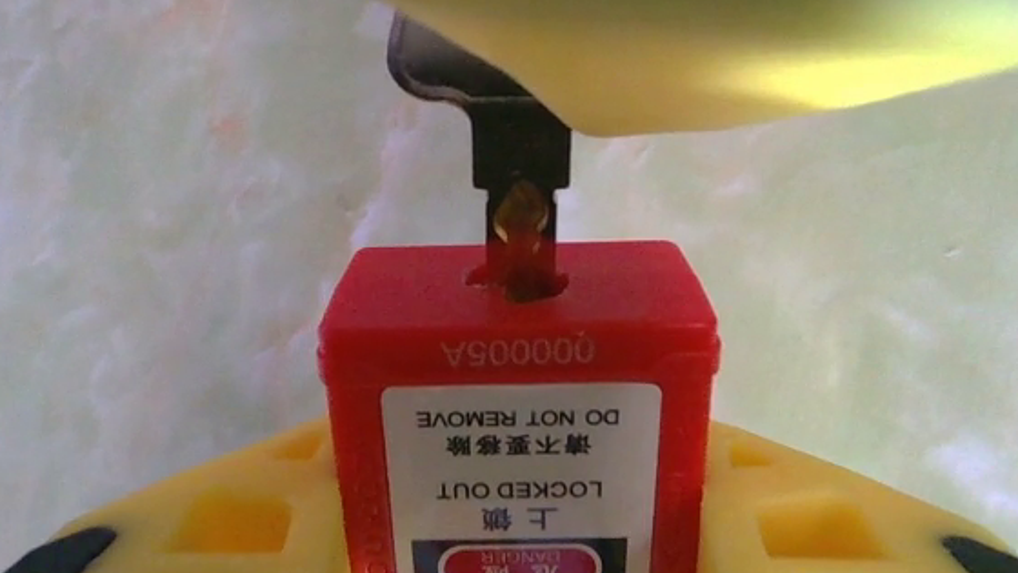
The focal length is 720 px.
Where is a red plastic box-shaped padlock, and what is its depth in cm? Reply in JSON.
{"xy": [520, 444], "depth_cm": 6.9}
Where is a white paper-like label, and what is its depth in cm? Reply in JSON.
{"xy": [520, 484], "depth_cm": 7.1}
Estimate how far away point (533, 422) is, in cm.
6.8
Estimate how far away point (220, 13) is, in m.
0.22
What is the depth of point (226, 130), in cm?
21.0
